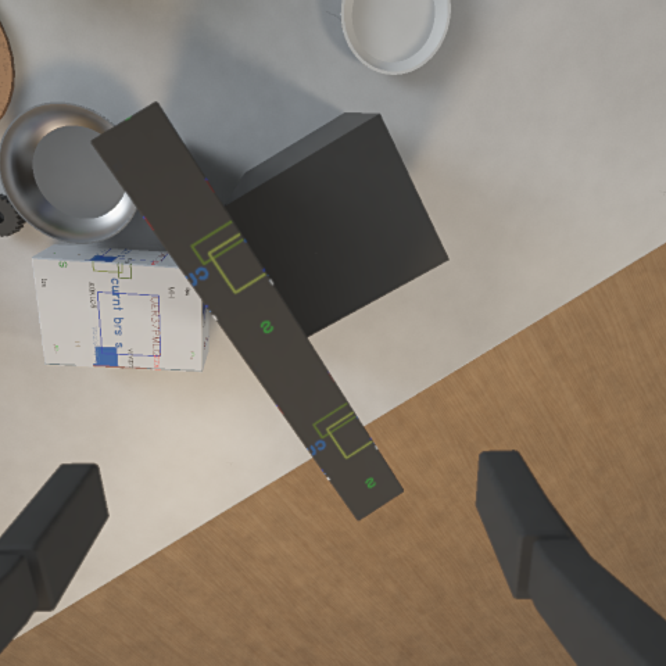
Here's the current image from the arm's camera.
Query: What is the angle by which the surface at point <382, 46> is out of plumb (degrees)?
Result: roughly 90 deg
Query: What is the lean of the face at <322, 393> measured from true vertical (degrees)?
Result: roughly 80 deg
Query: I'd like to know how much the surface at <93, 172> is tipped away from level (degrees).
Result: roughly 0 deg
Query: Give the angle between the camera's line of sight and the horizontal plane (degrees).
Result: roughly 67 deg
